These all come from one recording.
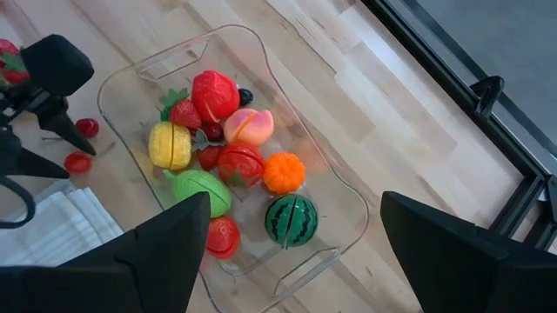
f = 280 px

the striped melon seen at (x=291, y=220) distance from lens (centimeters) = 30
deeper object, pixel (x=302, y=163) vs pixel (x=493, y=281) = pixel (x=302, y=163)
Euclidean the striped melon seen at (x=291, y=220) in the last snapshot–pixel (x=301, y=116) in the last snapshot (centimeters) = 16
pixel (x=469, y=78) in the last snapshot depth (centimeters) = 159
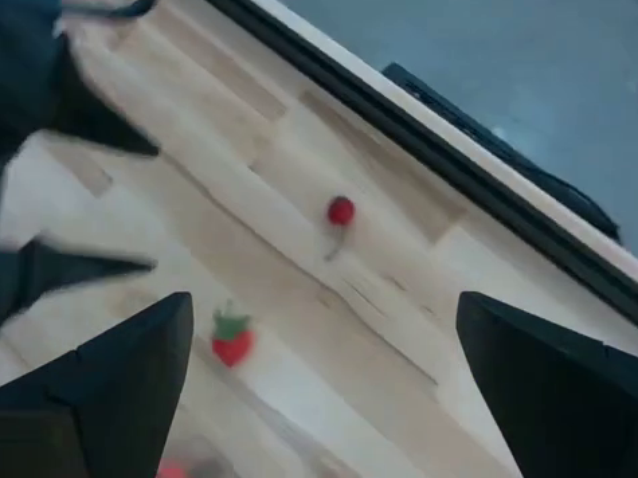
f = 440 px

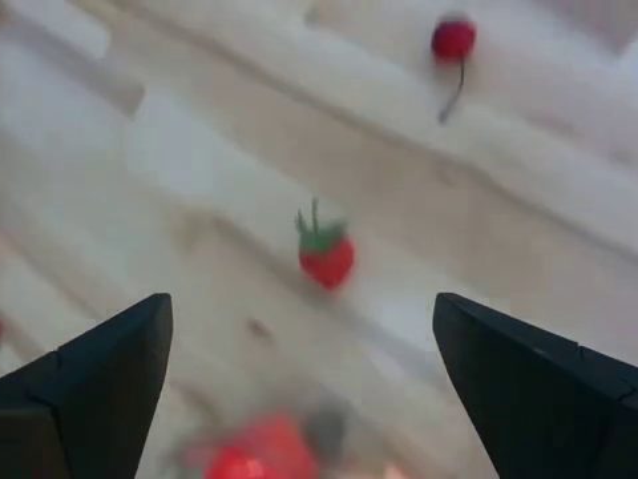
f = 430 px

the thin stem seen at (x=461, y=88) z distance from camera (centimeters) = 25
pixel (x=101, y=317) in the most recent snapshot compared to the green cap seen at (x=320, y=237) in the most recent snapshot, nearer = green cap seen at (x=320, y=237) in the most recent snapshot
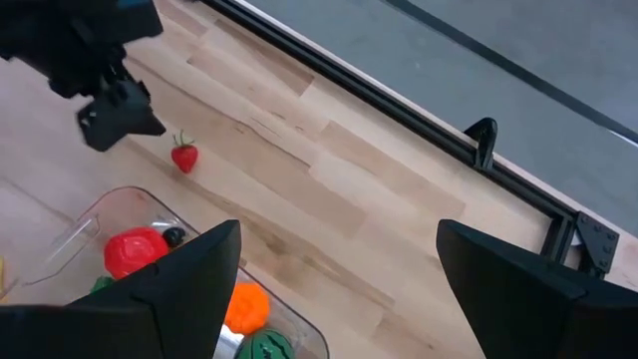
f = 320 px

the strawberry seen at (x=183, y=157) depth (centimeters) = 39
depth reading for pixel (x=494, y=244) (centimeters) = 9
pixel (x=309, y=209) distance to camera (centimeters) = 42
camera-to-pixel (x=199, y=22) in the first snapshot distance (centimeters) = 40
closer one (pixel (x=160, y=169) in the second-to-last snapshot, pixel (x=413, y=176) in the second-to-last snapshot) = pixel (x=413, y=176) in the second-to-last snapshot
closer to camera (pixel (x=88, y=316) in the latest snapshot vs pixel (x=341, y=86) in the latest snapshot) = pixel (x=88, y=316) in the latest snapshot
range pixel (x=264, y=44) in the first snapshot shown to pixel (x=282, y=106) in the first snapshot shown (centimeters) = 10
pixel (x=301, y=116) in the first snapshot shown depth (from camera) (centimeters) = 40
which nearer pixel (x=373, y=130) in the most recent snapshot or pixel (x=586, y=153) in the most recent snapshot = pixel (x=373, y=130) in the most recent snapshot
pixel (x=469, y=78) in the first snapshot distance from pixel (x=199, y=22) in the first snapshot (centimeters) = 171
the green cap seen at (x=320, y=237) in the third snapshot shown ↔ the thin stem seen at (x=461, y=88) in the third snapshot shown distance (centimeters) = 11
